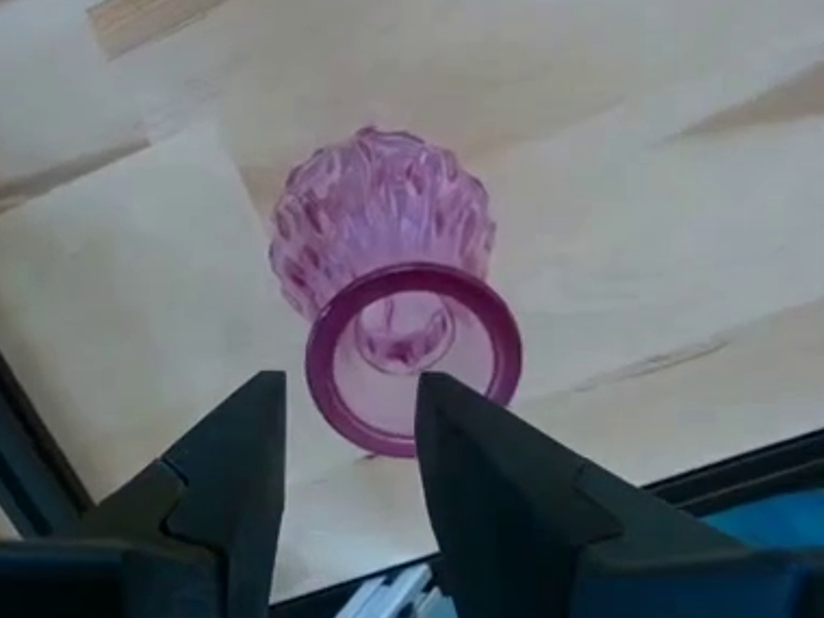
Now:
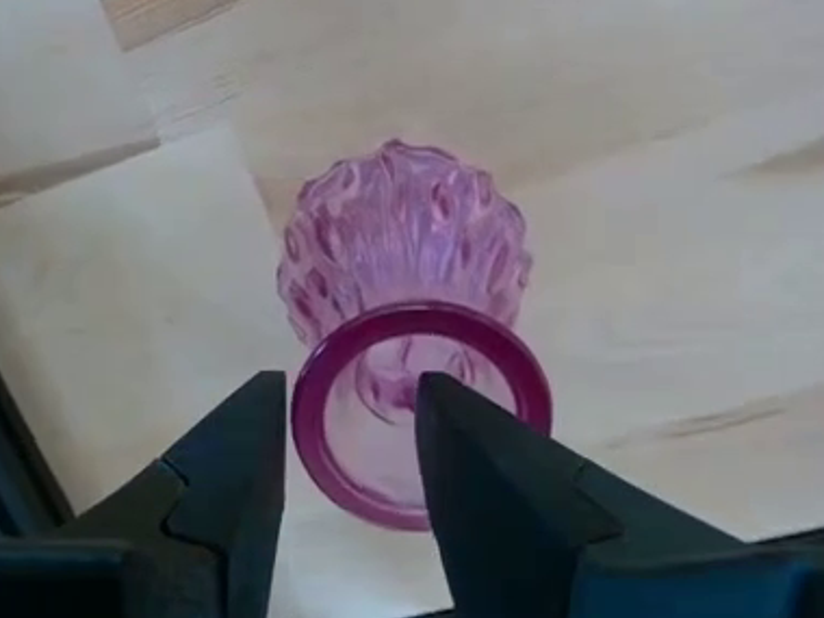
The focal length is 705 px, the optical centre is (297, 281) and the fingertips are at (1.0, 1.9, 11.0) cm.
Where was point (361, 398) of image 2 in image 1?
[361, 354]
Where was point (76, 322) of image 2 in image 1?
[82, 317]
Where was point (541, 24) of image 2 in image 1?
[496, 12]
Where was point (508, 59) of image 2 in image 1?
[469, 45]
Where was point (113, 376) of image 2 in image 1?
[121, 364]
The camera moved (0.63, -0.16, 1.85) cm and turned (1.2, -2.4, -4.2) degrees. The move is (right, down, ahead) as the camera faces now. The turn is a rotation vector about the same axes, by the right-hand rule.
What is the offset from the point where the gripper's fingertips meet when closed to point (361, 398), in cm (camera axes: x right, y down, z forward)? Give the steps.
In image 1: (361, 354)
Lens distortion: small
Without the rotation = (361, 354) rotated by (-1.2, 2.4, 4.2) degrees = (385, 375)
Shift in x = 385 - 361 = 24 px
Pixels from centre = 385 - 297 = 88 px
Depth = (focal length * move right - pixels from centre * move ahead) / shift = (705 * 0.63 - 88 * 1.85) / 24 = (444.15 - 162.8) / 24 = 281.35 / 24 = 11.7 cm
Right of the camera = (x - centre x) * depth / focal length = (361 - 297) * 11.7 / 705 = 1.1 cm
Down from the camera = (y - centre y) * depth / focal length = (398 - 281) * 11.7 / 705 = 1.9 cm
Offset = (right, down, depth) - fingertips = (1.1, 1.9, 11.7) - (1.0, 1.9, 11.0) = (0.1, 0.0, 0.7) cm
Between the fingers? maybe
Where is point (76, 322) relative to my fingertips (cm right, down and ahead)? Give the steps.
In image 1: (82, 317)
Lens distortion: small
Without the rotation = (82, 317) rotated by (-1.2, 2.4, 4.2) degrees = (111, 317)
Shift in x = 111 - 76 = 35 px
Pixels from centre = 111 - 297 = -186 px
Depth = (focal length * move right - pixels from centre * move ahead) / shift = (705 * 0.63 - (-186) * 1.85) / 35 = (444.15 - (-344.1)) / 35 = 788.25 / 35 = 22.5 cm
Right of the camera = (x - centre x) * depth / focal length = (76 - 297) * 22.5 / 705 = -7.1 cm
Down from the camera = (y - centre y) * depth / focal length = (322 - 281) * 22.5 / 705 = 1.3 cm
Offset = (right, down, depth) - fingertips = (-7.1, 1.3, 22.5) - (1.0, 1.9, 11.0) = (-8.1, -0.6, 11.5) cm
Between the fingers? no
